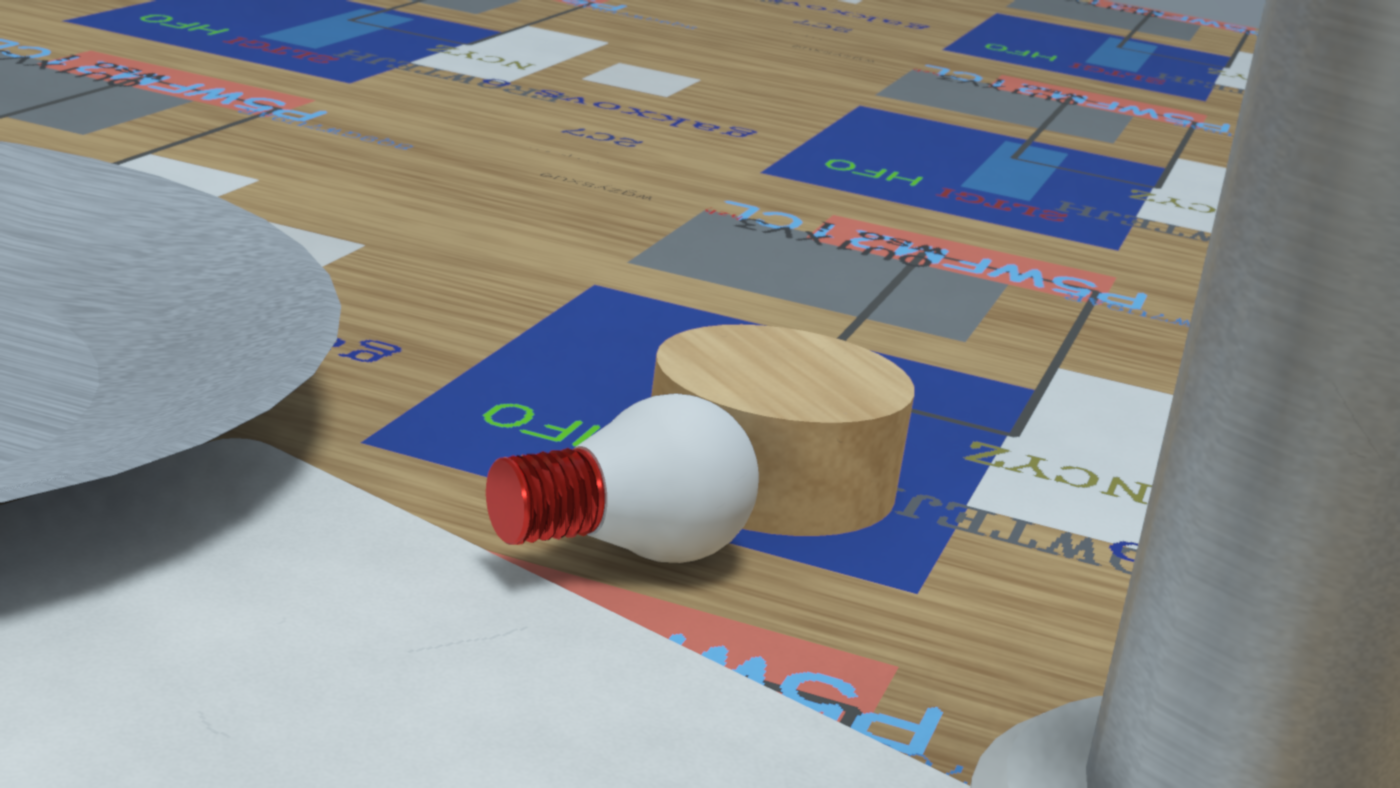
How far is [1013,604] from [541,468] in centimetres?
9.9

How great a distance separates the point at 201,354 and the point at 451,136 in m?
0.25

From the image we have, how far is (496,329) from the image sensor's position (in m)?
0.49

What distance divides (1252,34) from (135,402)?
0.82 metres

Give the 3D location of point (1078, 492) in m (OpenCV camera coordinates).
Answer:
(0.086, 0.022, 0.445)

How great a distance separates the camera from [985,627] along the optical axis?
1.236ft

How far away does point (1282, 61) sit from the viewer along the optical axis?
0.711 ft

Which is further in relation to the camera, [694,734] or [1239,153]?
[694,734]

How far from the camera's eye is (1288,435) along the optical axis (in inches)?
8.70

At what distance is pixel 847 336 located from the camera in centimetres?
52.4

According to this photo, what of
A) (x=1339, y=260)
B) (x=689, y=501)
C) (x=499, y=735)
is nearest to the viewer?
(x=1339, y=260)

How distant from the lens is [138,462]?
33.8 cm

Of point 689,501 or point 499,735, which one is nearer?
point 499,735

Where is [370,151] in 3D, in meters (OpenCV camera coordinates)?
(-0.106, -0.078, 0.631)

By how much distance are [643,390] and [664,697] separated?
143 millimetres

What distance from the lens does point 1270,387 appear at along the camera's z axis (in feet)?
0.73

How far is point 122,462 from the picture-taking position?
33.7 centimetres
